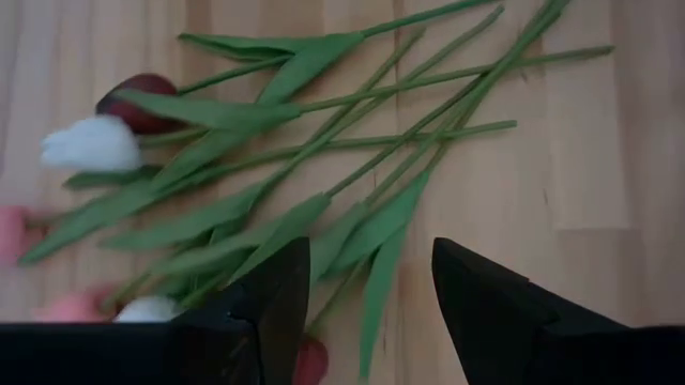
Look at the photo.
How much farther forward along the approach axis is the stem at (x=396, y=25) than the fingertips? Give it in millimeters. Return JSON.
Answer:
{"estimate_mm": 141}
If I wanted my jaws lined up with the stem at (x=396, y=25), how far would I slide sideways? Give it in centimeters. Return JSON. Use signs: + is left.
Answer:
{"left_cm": -2.1}
